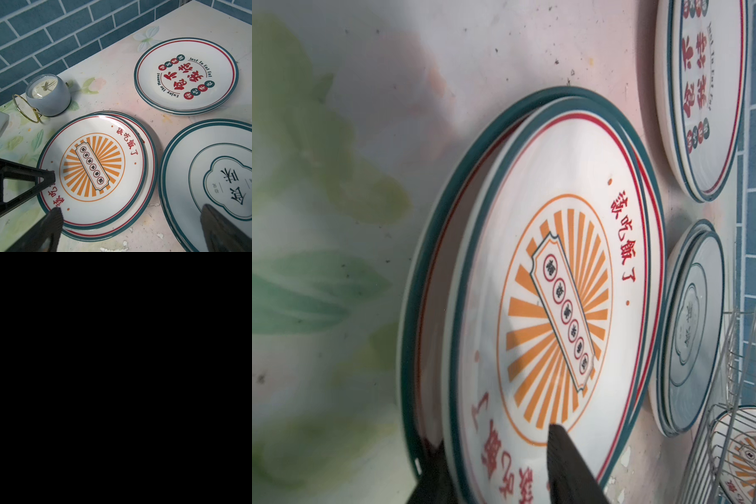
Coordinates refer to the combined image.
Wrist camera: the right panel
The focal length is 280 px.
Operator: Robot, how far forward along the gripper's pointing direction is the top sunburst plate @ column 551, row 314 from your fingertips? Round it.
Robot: 5 centimetres forward.
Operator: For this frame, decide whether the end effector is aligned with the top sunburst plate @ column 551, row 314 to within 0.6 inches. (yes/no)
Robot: no
